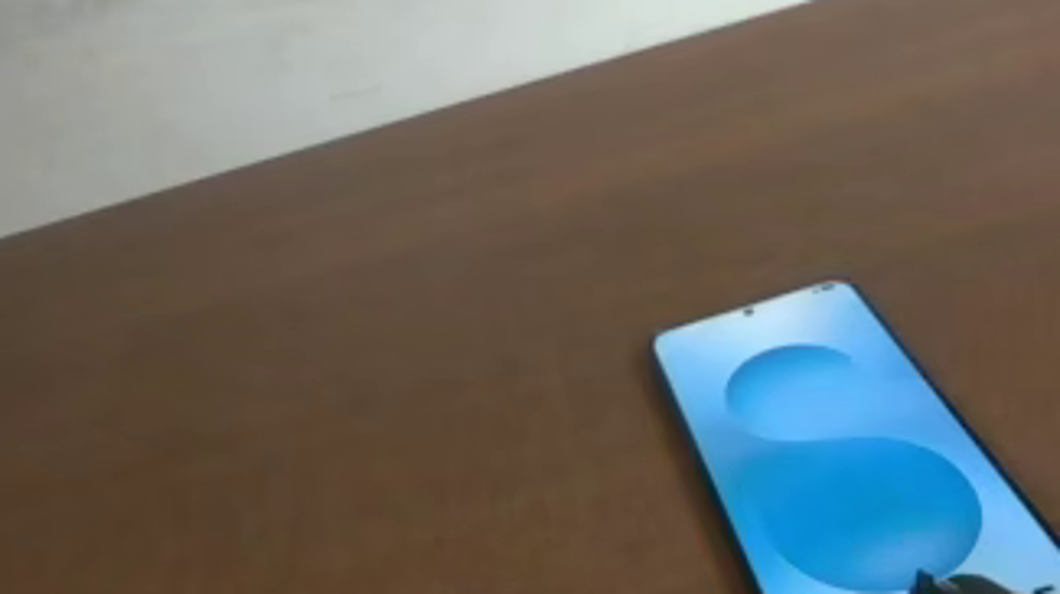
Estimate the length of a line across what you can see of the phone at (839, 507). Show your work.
Physical size ≈ 7.4 cm
Edge pixels: (741, 549), (981, 447)
Apparent size = √((981 − 741)² + (549 − 447)²) = 261 px
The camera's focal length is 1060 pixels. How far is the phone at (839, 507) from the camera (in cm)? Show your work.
Distance = focal length × physical size ÷ apparent size = 1060 × 7.4 ÷ 261 = 30.1 cm
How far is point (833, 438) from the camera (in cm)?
31.5
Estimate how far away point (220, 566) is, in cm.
35.7
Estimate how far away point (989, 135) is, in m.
0.44
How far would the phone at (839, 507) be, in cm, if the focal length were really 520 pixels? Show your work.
Distance = focal length × physical size ÷ apparent size = 520 × 7.4 ÷ 261 = 14.7 cm
